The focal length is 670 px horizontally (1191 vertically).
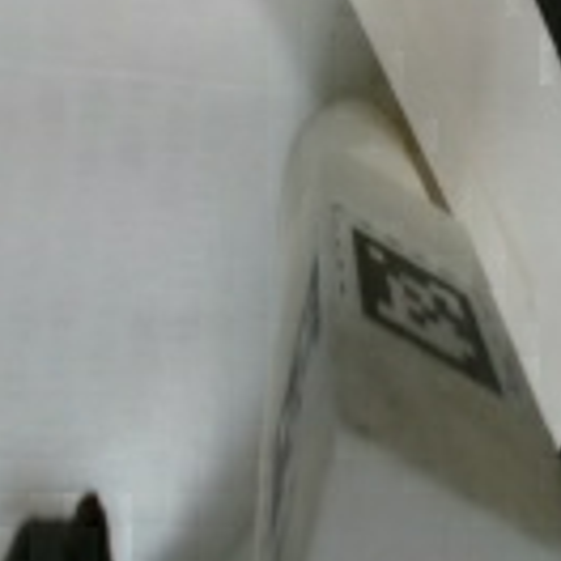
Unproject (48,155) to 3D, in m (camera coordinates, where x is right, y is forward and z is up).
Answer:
(-0.052, 0.158, 0.016)

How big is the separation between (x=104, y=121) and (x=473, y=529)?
0.368 feet

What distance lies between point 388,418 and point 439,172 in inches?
2.66

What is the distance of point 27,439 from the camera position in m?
0.173

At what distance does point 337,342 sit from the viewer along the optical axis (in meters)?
0.079

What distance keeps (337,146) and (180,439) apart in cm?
6.2

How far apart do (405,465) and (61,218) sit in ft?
0.375

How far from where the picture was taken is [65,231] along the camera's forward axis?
6.37 inches

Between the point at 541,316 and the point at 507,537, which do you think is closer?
the point at 507,537

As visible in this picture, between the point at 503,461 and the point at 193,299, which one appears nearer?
the point at 503,461

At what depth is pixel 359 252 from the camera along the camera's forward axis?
10.1 cm

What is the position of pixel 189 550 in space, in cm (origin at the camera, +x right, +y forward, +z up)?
(-2.3, 18.0, -3.9)

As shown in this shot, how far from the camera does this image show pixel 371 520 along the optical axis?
68 mm

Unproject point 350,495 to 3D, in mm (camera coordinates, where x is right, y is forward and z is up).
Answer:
(7, 67, -12)

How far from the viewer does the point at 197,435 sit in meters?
0.173

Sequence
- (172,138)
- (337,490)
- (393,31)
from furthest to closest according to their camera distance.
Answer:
1. (172,138)
2. (393,31)
3. (337,490)

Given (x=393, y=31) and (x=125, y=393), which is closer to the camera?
(x=393, y=31)

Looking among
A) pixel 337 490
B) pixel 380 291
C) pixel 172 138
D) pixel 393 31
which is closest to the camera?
pixel 337 490

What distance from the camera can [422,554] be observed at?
6.8 centimetres

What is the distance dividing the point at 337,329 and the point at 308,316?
1.7 cm

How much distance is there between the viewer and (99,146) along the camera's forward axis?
0.158m

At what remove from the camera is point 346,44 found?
15.3cm

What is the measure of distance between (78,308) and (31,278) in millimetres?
11
